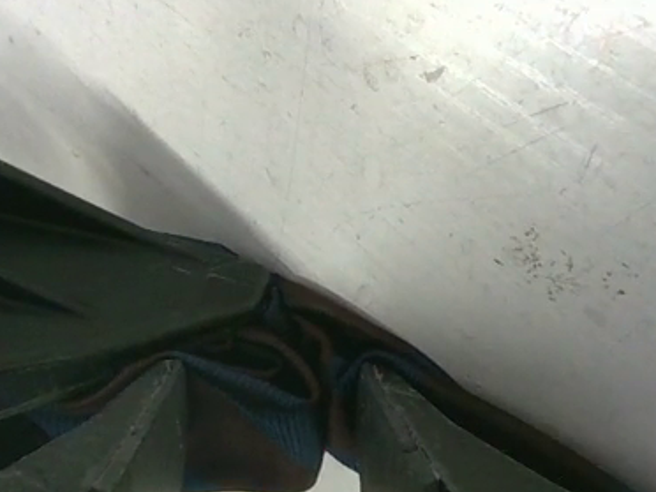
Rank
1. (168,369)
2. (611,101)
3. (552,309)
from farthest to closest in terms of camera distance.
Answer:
1. (168,369)
2. (552,309)
3. (611,101)

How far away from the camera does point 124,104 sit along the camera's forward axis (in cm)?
17.8

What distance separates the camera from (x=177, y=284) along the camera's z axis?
155 millimetres

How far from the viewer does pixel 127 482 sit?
8.8 cm

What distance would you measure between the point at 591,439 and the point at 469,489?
0.044m

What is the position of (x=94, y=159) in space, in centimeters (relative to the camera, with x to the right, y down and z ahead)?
(-6.4, -2.4, 20.7)

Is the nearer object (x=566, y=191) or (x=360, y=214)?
(x=566, y=191)

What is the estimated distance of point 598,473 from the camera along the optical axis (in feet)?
0.398

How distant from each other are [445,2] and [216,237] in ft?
0.302

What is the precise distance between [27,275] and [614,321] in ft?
0.365

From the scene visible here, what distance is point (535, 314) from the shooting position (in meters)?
0.115

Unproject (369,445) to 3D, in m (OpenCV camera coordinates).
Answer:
(0.007, 0.033, 0.125)

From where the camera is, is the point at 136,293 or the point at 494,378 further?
the point at 136,293

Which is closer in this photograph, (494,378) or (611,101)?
(611,101)

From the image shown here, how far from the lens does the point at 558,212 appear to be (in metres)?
0.103

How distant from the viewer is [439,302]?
13.0 cm

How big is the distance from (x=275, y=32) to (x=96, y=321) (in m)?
0.065

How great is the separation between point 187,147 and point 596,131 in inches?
3.75

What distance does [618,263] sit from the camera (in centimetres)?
10.0

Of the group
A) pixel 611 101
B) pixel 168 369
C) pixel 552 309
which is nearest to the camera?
pixel 611 101

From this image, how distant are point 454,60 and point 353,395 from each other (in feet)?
0.237

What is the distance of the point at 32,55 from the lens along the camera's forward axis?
0.202 meters

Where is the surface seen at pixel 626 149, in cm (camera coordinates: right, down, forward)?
(3.5, -1.1, 9.2)
